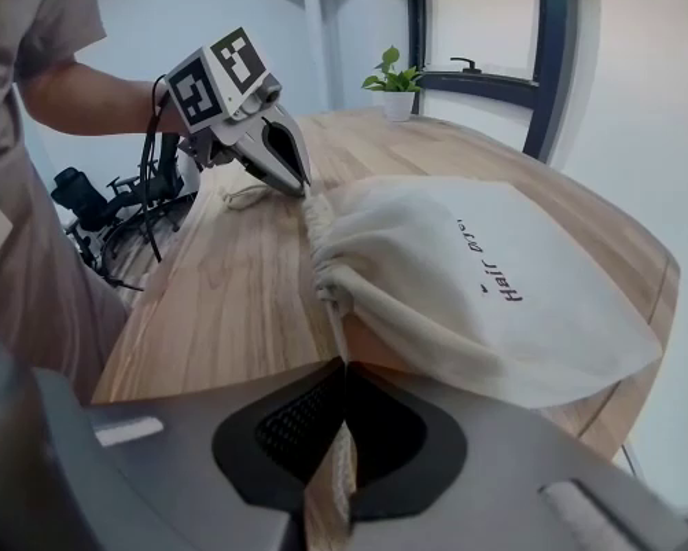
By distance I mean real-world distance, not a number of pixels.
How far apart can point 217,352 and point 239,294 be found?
0.05 metres

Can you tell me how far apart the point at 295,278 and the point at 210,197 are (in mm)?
263

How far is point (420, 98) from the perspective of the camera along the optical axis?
1016 millimetres

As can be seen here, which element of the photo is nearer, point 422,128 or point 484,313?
point 484,313

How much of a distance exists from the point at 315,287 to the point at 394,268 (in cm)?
6.0

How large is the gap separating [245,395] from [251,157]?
0.22 m

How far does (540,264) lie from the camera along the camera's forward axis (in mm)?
138

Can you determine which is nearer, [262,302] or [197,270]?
[262,302]

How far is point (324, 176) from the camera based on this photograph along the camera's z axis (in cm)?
29.4

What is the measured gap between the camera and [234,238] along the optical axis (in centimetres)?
21.1

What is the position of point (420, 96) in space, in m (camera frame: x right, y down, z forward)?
(0.486, -1.136, 1.010)

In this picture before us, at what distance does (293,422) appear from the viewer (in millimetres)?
70

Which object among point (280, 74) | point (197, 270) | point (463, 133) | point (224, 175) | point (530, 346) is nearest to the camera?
point (530, 346)

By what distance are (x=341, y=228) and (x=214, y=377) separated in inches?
5.83

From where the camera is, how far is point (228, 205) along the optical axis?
0.27m

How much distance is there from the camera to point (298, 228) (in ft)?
0.68

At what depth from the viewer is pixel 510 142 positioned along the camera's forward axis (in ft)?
2.06

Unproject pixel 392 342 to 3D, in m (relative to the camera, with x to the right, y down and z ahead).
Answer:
(0.030, 0.042, 0.126)

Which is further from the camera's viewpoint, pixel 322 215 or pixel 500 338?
pixel 322 215

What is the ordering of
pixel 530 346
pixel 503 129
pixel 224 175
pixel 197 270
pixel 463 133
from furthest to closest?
pixel 503 129, pixel 463 133, pixel 224 175, pixel 197 270, pixel 530 346

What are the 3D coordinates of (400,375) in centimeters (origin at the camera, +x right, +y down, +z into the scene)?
(2.6, 4.7, 9.1)

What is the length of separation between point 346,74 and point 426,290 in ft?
6.53

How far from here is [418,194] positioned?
214 millimetres
